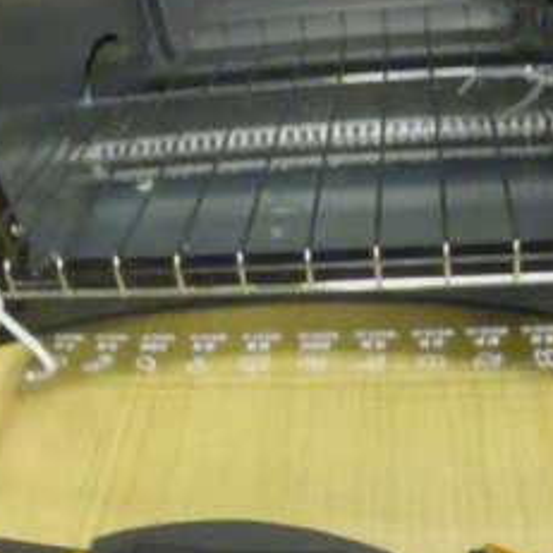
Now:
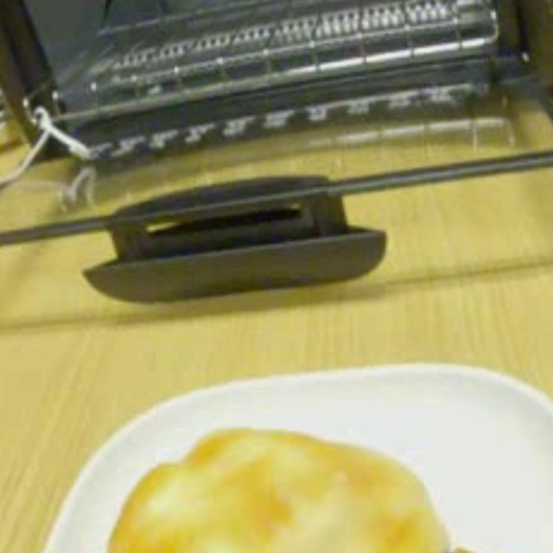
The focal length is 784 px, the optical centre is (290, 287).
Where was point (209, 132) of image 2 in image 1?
[216, 303]
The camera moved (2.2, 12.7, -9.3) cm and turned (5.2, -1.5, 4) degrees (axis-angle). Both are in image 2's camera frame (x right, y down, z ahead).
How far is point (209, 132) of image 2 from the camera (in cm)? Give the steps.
Same point in image 1: (216, 303)
Lens distortion: too large to triangulate
Depth ≈ 39.2 cm
